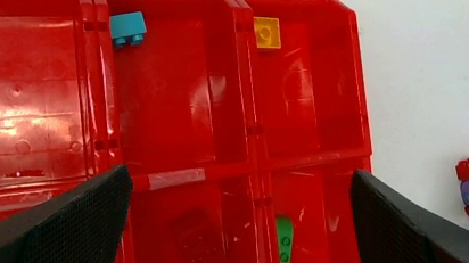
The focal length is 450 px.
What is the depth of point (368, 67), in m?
0.533
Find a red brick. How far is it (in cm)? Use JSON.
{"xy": [199, 241], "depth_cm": 43.2}
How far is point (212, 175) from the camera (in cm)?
35.8
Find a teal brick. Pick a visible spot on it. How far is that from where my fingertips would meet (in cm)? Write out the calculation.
Where the fingertips would meet: at (237, 174), depth ≈ 14.9 cm
Teal brick: at (128, 29), depth ≈ 38.0 cm
Ahead = object depth - fingertip depth = 38.0 - 14.9 = 23.1 cm
Right of the fingertips ≈ -10.3 cm
Down from the fingertips ≈ -9.7 cm
Total distance = √(ahead² + right² + down²) = √(23.1² + (-10.3)² + (-9.7)²) = 27.1 cm
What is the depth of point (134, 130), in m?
0.411
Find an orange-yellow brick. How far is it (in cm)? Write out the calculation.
Pixel: (266, 32)
Edges: (267, 17), (267, 49)
Apparent size = 49 - 17 = 32 px
Physical size ≈ 3.2 cm
Depth = focal length × physical size / apparent size = 450 × 3.2 / 32 = 45.0 cm
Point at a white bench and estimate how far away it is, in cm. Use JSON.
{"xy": [439, 73], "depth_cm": 58.0}
